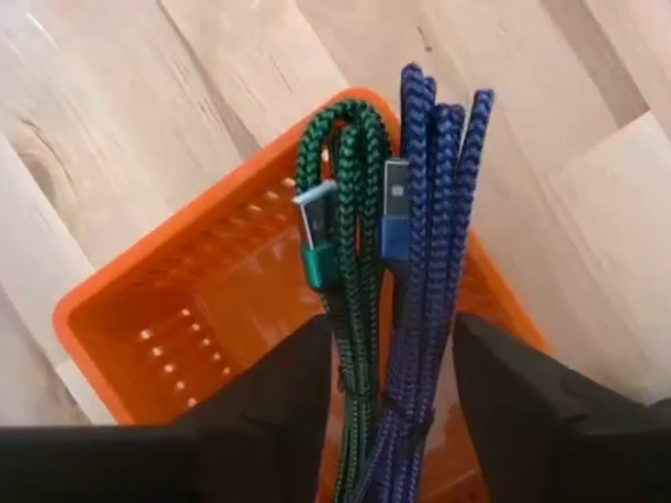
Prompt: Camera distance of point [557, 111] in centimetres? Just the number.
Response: 17.3

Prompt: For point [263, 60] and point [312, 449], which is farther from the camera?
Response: point [263, 60]

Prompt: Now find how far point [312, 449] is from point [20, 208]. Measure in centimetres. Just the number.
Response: 19.9

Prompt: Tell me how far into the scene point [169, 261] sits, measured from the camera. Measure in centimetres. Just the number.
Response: 14.5

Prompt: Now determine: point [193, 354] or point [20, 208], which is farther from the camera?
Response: point [20, 208]

